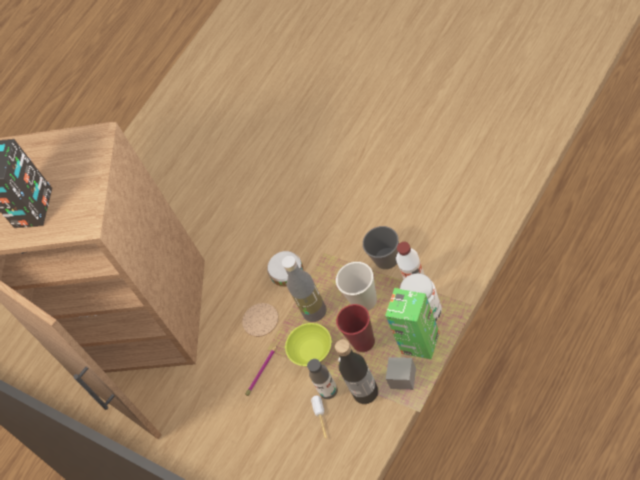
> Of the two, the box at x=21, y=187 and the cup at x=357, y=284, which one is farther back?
The cup
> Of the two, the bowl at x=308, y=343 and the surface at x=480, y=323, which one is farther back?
The surface at x=480, y=323
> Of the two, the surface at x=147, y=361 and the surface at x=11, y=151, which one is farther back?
The surface at x=147, y=361
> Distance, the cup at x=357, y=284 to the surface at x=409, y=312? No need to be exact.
About 0.3 m
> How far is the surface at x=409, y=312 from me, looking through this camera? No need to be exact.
About 2.5 m
